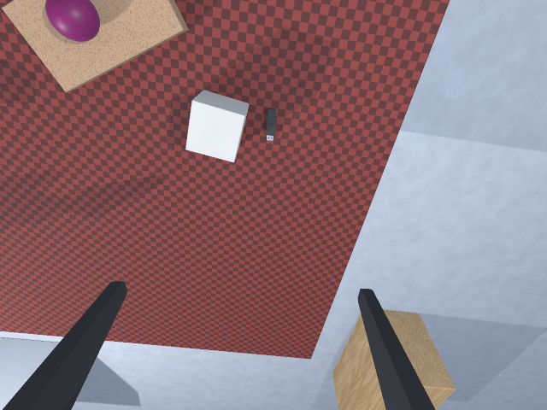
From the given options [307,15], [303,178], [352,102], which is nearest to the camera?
[307,15]

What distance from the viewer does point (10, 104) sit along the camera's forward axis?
1.094 feet

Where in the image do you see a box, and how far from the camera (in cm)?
(111, 43), 28.1 cm

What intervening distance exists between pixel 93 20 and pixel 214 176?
197 millimetres

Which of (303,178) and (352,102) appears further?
(303,178)

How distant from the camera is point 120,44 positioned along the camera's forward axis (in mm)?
281

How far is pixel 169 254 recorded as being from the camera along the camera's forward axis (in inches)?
17.98

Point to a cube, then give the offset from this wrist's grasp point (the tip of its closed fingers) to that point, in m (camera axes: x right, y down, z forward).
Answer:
[216,125], offset (-0.045, -0.120, 0.160)

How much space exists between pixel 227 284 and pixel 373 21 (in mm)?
424

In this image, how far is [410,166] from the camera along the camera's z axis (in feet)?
3.379

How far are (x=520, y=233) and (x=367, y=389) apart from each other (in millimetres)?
948

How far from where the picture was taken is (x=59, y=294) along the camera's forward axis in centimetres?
51.1

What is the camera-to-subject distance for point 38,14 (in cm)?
26.8

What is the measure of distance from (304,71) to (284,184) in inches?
5.63

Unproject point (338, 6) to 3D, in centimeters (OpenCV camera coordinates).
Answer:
(6.4, -19.6, 28.0)

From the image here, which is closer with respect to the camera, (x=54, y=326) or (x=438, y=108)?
(x=54, y=326)

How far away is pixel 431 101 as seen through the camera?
0.909 metres

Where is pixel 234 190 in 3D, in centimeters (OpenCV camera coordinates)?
(-5.4, -2.0, 39.3)

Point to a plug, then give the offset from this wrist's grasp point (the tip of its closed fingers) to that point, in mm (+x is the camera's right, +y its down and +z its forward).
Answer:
(271, 124), offset (11, -135, 206)

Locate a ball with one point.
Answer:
(73,19)

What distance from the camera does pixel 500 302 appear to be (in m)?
1.423
